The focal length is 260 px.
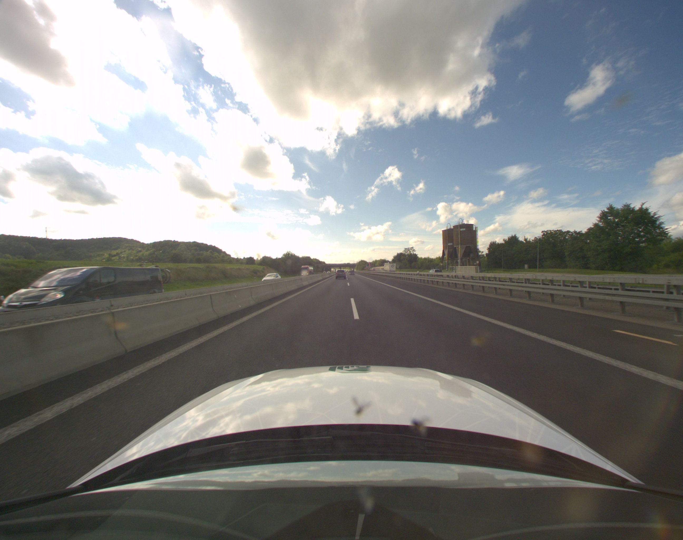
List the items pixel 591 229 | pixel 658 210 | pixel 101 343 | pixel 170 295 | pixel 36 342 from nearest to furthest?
1. pixel 36 342
2. pixel 101 343
3. pixel 170 295
4. pixel 658 210
5. pixel 591 229

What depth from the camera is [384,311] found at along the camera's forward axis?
935cm

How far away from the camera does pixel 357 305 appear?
35.7 ft

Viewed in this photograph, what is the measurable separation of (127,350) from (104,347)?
0.41 metres

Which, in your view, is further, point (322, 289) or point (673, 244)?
point (673, 244)

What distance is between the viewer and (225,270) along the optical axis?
5189 centimetres

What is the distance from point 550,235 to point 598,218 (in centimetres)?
1647

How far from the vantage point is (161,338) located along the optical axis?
5785mm

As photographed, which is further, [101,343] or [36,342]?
[101,343]

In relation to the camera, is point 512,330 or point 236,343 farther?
point 512,330

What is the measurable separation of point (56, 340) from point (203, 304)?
160 inches

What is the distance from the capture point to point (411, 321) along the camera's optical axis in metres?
7.55

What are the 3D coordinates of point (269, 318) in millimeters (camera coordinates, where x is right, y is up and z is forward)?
(-2483, -1597, 8280)

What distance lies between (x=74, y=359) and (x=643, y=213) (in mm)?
66130

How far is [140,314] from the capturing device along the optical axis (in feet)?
18.1

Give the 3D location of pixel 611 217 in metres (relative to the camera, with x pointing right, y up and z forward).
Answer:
(47.87, 9.12, 46.20)

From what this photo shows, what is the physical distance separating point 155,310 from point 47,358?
7.32 feet

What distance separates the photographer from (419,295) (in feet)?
48.5

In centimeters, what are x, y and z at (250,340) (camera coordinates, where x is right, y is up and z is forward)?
(-211, -157, 564)

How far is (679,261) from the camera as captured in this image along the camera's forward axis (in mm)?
54111

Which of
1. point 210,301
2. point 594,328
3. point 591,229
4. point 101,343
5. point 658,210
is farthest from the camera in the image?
point 591,229

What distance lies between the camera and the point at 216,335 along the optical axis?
243 inches

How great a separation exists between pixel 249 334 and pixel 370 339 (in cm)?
292
